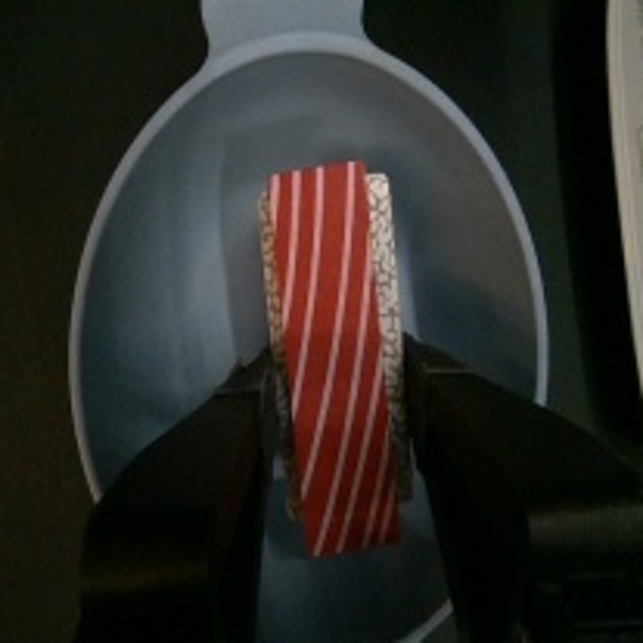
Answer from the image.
the spot at pixel (253, 256)–the pale bowl at (150, 259) distance (centimeters) ... 3
camera depth of the pale bowl at (150, 259) (centimeters) ... 15
the spot at pixel (191, 364) camera depth (centimeters) ... 16
distance camera to the spot at pixel (467, 433) (centimeters) ... 9
the spot at pixel (433, 570) camera depth (centimeters) ... 14
greater camera distance (the spot at pixel (458, 427), the spot at pixel (51, 529)) ... spot at pixel (51, 529)
the spot at pixel (467, 433) → the spot at pixel (51, 529) length (centimeters) ... 14
the spot at pixel (13, 290) depth from viewpoint (centimeters) ... 16
